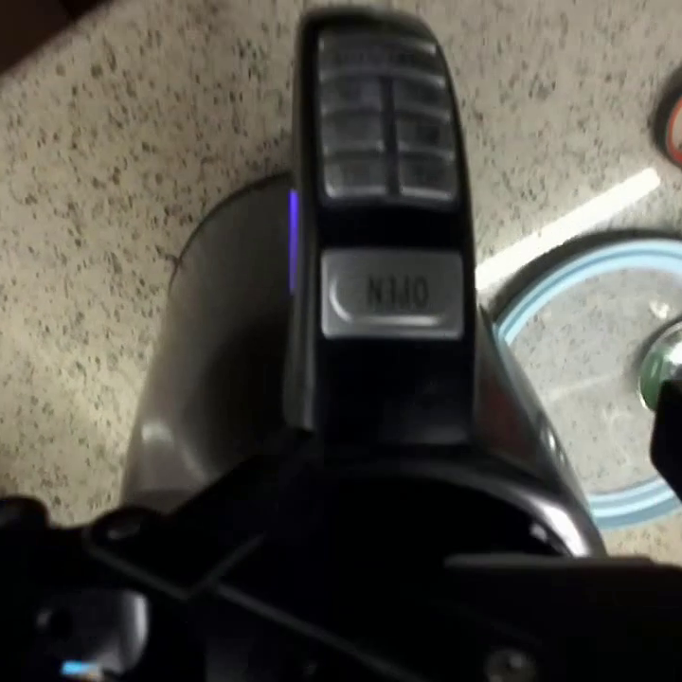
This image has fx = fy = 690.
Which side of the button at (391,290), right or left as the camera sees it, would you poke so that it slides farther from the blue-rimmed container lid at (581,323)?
right
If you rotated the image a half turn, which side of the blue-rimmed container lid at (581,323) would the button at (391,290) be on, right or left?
right
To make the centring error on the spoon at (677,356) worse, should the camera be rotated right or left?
left
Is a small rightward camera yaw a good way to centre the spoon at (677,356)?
yes
